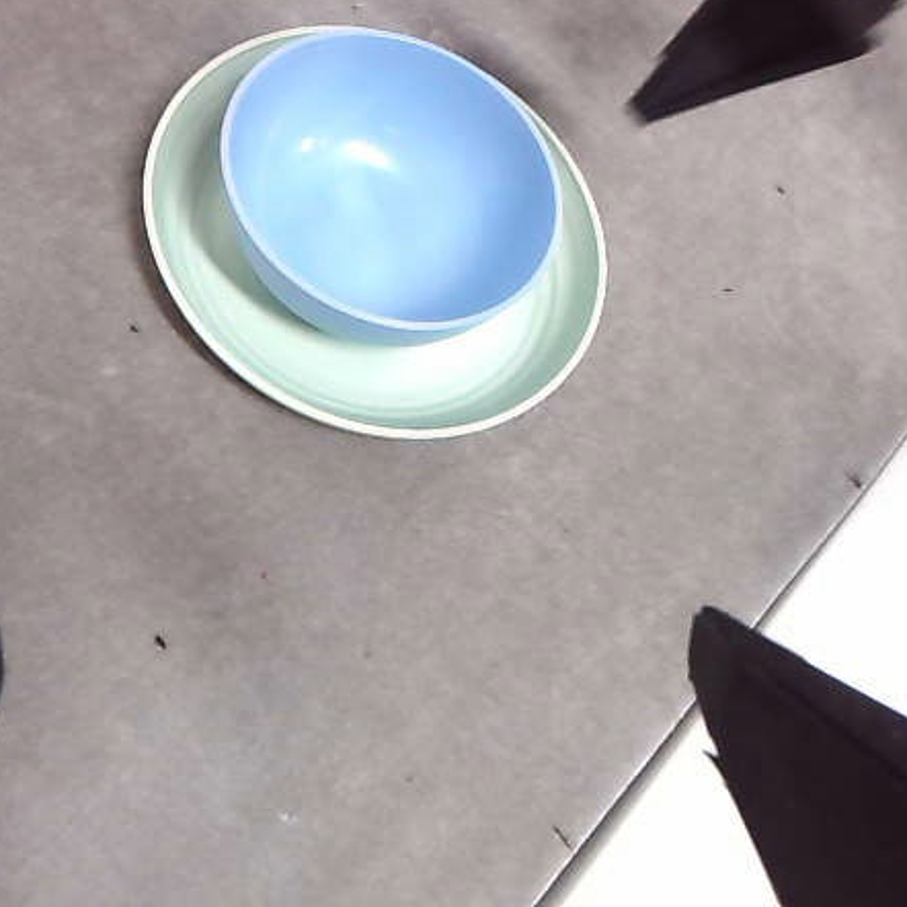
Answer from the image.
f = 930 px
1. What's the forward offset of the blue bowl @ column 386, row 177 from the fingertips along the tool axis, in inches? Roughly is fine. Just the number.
13
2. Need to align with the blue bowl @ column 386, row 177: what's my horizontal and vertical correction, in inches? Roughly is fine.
1 to the right, 1 up
